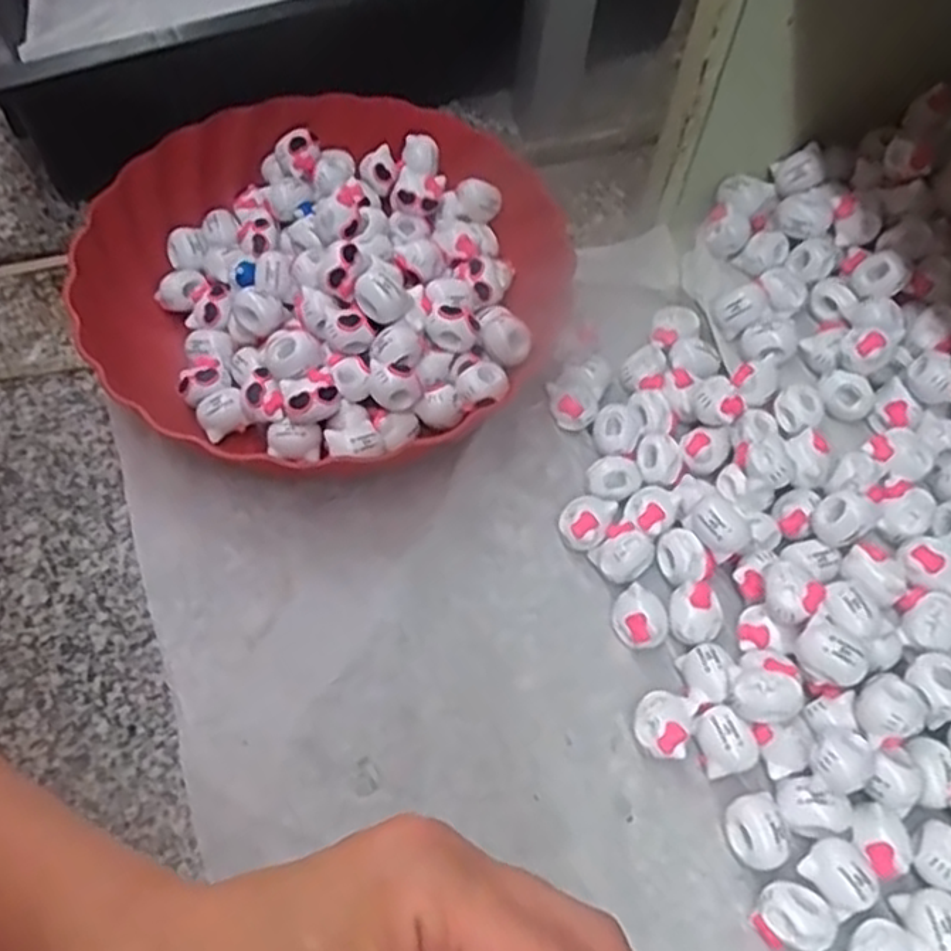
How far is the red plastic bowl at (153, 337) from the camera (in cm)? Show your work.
Edges: (65, 282), (572, 282)
Actual size ≈ 26.5 cm
Size in pixels = 572 − 65 = 507 px
Focal length ≈ 870 px
Depth = focal length × actual size / size in pixels = 870 × 26.5 / 507 = 45.5 cm
